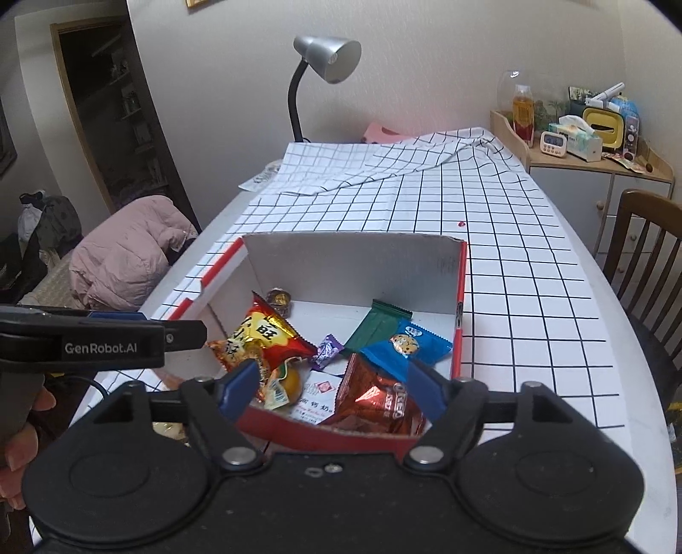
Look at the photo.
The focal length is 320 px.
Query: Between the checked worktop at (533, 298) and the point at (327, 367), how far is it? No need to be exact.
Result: approx. 28 cm
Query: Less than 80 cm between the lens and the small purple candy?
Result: yes
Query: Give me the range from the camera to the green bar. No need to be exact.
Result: approx. 37 cm
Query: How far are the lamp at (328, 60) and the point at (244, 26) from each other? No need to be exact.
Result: approx. 49 cm
